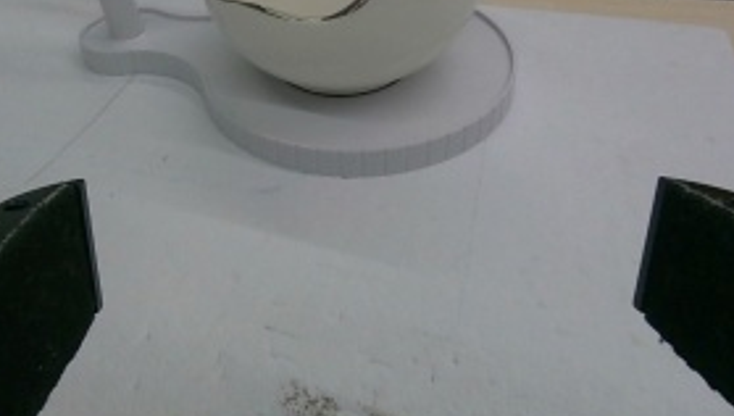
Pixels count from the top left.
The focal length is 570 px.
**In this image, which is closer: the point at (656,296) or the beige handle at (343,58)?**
not found

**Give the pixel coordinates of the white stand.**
(377,119)

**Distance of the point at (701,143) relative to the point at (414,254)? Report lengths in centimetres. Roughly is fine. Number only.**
15

